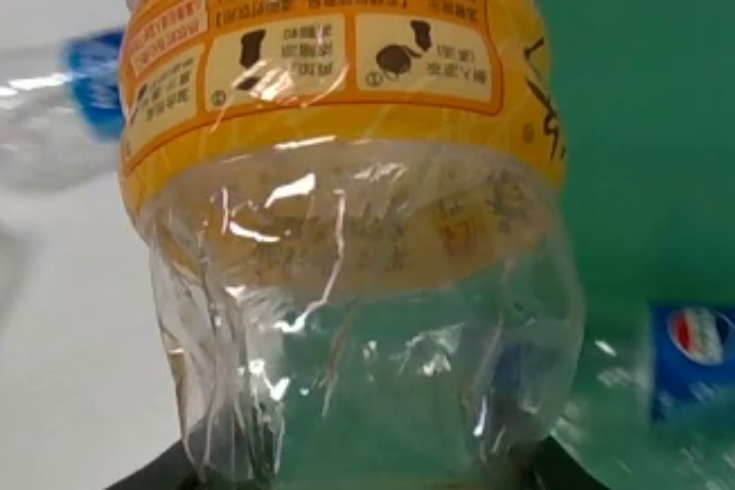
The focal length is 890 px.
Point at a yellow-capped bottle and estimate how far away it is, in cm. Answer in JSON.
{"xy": [341, 147], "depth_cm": 8.9}
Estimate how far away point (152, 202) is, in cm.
9.6
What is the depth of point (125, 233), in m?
0.491
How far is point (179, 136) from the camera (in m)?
0.093
